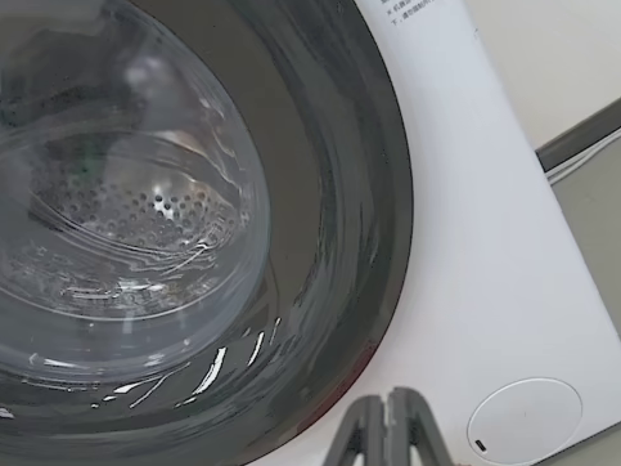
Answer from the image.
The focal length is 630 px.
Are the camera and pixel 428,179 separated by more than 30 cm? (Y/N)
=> Y
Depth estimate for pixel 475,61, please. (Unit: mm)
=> It's about 464 mm away.
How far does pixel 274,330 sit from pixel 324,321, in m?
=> Roughly 0.041 m in a straight line.
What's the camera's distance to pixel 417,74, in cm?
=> The camera is 46.3 cm from pixel 417,74.
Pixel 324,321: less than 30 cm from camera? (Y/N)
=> N
